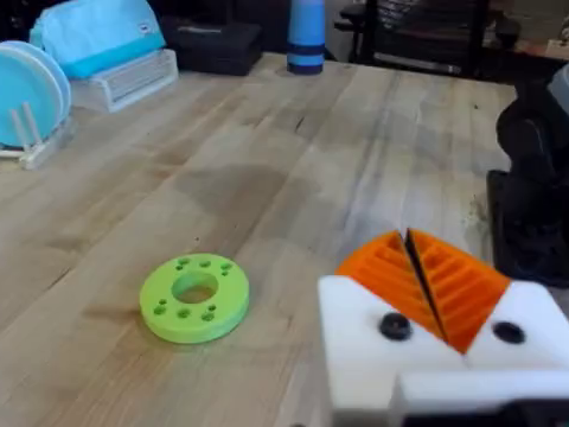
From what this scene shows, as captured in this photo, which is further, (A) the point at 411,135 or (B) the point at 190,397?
(A) the point at 411,135

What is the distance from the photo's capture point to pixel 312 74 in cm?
86.0

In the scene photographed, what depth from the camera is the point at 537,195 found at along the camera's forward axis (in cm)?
42.6

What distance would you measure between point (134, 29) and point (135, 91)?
102mm

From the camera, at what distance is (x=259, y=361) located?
32.8 centimetres

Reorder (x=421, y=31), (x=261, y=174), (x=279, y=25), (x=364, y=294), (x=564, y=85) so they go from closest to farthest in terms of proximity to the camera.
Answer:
(x=364, y=294) < (x=564, y=85) < (x=261, y=174) < (x=279, y=25) < (x=421, y=31)

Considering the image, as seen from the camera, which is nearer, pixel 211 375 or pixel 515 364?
pixel 515 364

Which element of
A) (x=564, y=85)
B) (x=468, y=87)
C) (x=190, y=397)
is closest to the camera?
(x=190, y=397)

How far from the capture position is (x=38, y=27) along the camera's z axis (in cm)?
61.4

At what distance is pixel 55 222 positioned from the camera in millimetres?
462

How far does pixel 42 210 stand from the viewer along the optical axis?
18.86 inches

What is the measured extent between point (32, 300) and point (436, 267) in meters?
0.352

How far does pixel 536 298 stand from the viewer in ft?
0.418

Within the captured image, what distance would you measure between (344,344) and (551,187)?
15.60 inches

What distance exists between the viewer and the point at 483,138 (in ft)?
2.143

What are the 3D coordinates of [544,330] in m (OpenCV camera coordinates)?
(0.070, 0.032, 0.113)

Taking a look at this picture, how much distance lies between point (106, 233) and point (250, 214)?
149 millimetres

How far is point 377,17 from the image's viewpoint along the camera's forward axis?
1.709 meters

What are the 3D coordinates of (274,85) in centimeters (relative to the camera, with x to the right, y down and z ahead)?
(-1.8, -23.7, 80.7)

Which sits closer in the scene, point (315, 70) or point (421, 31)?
point (315, 70)

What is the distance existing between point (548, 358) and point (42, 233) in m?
0.463

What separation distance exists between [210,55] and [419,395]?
32.58 inches

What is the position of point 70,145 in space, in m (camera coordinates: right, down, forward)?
(-0.291, -0.093, 0.603)
